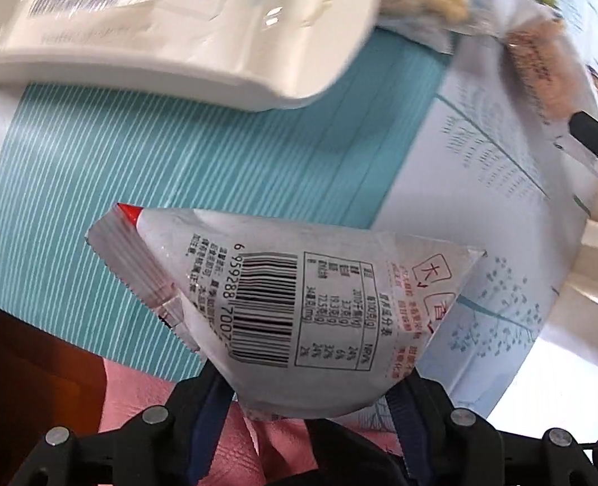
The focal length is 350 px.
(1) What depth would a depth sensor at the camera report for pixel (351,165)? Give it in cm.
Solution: 20.1 cm
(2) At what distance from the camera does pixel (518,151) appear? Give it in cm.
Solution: 23.0 cm
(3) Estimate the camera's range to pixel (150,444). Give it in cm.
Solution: 6.3 cm
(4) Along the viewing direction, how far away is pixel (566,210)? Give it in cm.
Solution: 25.8 cm
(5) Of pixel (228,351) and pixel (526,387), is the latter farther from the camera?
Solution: yes
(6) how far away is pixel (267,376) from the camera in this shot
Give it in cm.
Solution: 8.1 cm
